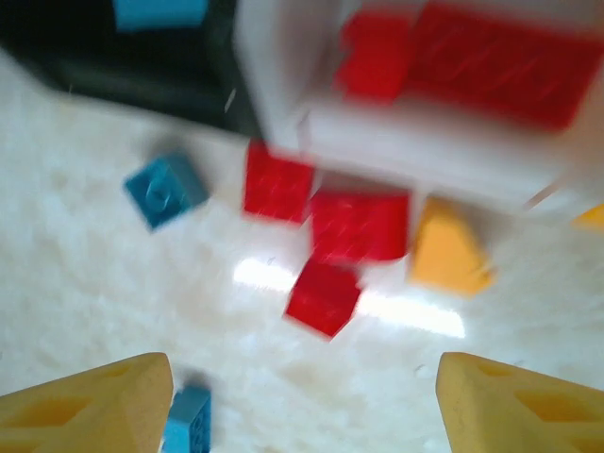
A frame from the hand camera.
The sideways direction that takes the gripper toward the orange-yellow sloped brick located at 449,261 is right.
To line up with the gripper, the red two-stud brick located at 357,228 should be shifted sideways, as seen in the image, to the left.
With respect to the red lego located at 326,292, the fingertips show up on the left side of the frame.
